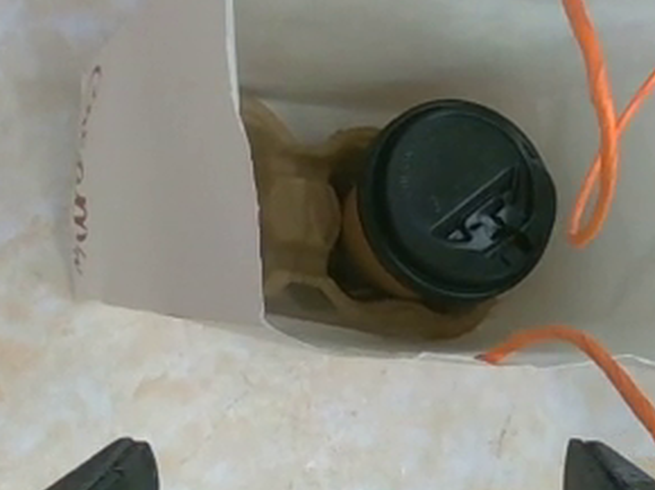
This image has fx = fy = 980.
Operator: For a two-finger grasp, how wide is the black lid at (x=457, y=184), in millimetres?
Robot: 86 mm
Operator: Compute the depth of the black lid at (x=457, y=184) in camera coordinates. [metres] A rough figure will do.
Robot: 0.41 m
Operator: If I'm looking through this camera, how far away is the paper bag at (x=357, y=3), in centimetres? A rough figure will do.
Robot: 35 cm
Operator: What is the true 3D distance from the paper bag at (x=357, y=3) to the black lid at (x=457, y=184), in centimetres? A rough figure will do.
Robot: 9 cm
